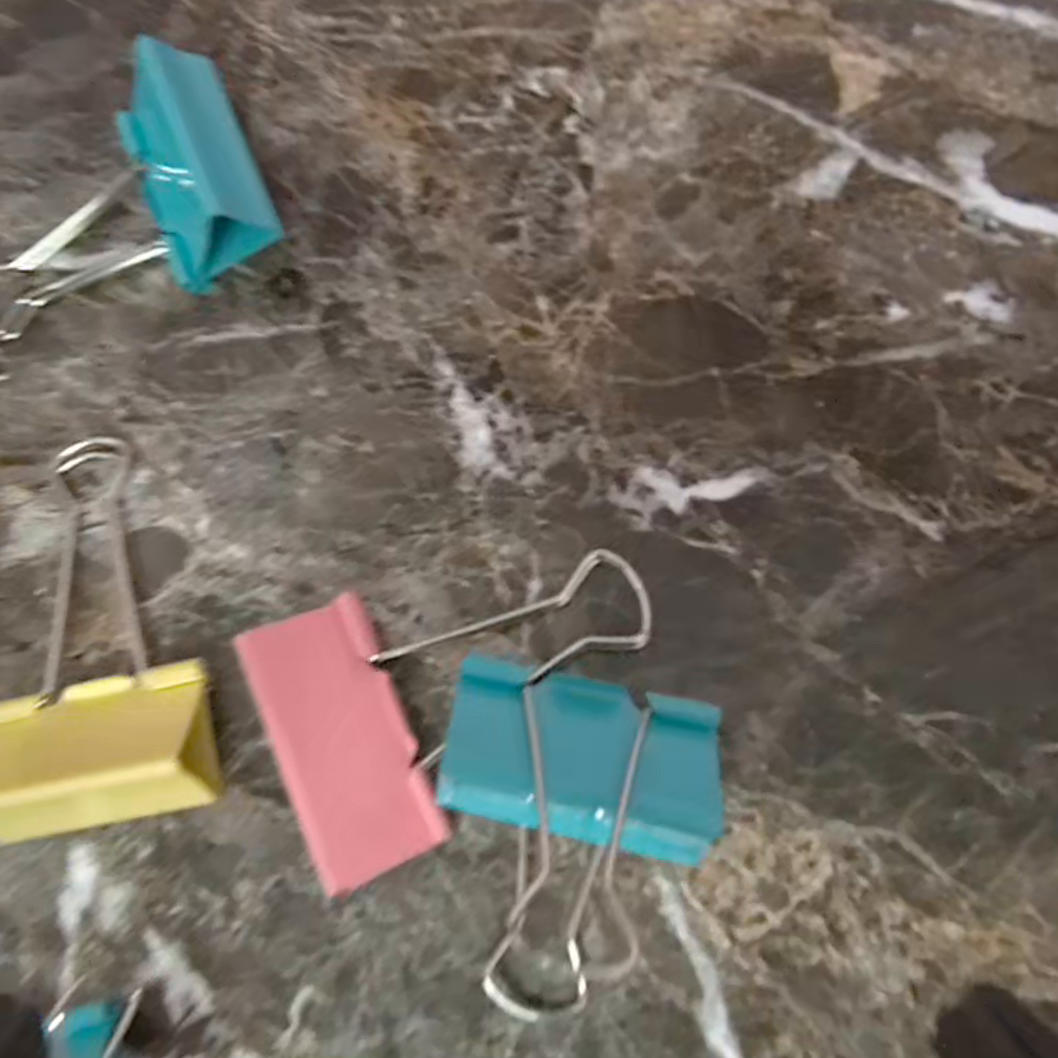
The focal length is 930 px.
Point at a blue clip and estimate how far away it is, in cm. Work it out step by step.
Position in the image: (186, 144)
Opposite edges: (142, 176), (242, 135)
Size in pixels = sqrt((242 - 142)^2 + (176 - 135)^2) = 108 px
Physical size: about 2.6 cm
Distance = focal length * physical size / size in pixels = 930 * 2.6 / 108 = 22.4 cm
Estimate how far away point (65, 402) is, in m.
0.227
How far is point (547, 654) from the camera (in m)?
0.193
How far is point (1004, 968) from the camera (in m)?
0.166
